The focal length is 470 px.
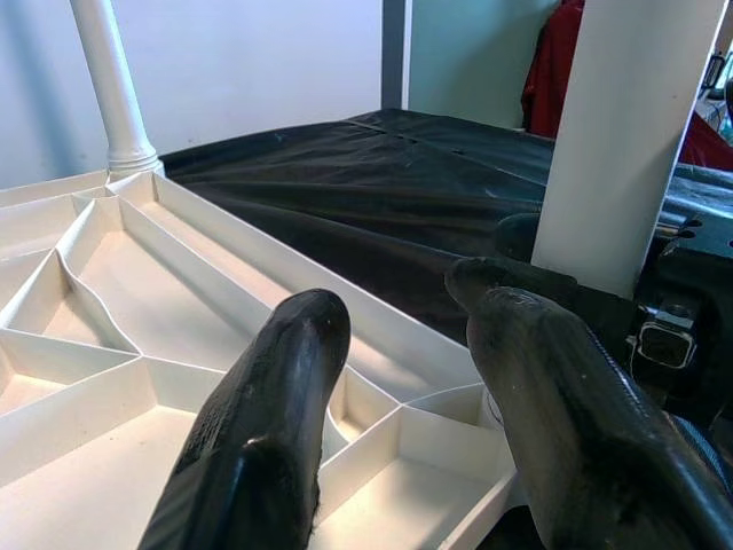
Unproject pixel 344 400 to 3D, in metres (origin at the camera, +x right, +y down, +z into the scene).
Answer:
(-0.014, 0.064, 0.230)

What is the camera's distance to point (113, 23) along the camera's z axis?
1.509 feet

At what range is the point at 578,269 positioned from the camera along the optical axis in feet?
0.526

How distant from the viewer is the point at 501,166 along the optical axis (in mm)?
627

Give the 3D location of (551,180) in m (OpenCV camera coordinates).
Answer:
(0.062, -0.032, 0.162)

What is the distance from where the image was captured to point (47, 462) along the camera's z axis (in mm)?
210

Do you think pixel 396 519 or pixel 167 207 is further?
pixel 167 207

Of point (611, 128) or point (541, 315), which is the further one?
point (611, 128)

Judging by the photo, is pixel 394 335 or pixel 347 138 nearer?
pixel 394 335

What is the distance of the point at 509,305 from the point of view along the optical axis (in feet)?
0.285

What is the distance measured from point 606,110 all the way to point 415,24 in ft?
3.520

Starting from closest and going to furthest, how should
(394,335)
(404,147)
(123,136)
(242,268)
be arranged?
(394,335) → (242,268) → (123,136) → (404,147)

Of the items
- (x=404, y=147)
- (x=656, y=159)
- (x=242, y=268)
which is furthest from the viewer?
(x=404, y=147)

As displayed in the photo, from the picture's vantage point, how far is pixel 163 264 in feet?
1.228

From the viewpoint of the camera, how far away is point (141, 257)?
0.384 metres

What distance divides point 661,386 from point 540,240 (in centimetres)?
6.2

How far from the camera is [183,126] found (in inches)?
30.02

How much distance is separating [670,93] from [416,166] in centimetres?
51.1

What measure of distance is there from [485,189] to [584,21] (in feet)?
1.362

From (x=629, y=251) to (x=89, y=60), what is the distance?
52.6cm

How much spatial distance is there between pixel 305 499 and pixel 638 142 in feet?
0.449

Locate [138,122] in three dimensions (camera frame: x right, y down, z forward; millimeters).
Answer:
(-259, -164, 509)

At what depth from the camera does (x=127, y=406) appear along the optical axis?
22.8 centimetres
